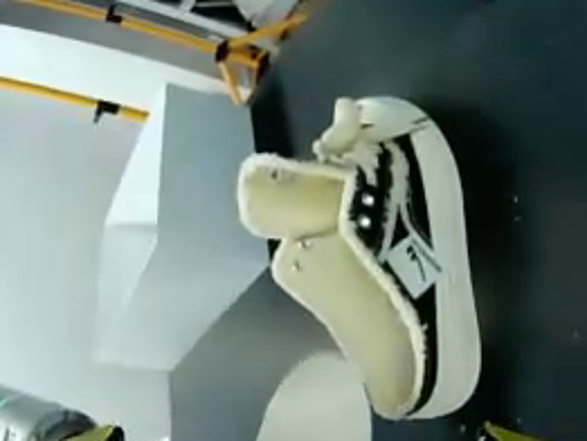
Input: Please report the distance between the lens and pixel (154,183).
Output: 809 mm
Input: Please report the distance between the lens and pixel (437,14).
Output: 399 mm
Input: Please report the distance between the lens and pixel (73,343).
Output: 1551 mm
